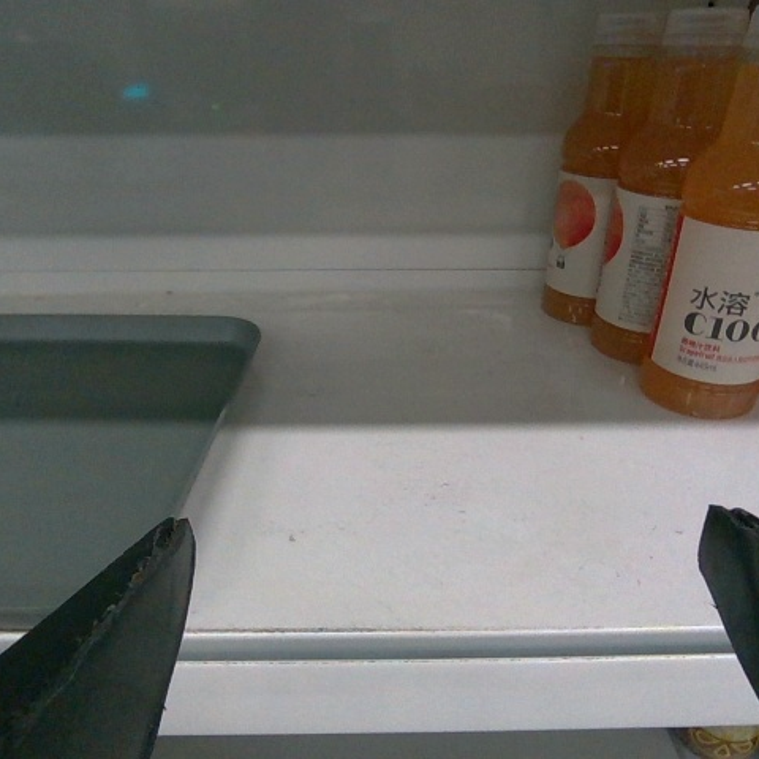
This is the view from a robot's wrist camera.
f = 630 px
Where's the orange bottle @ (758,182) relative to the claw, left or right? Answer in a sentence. In the photo, the orange bottle @ (758,182) is found to the right of the gripper.
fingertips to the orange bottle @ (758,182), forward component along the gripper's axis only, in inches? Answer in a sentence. For the fingertips to be even with the orange bottle @ (758,182), the arm must advance 9.4 in.
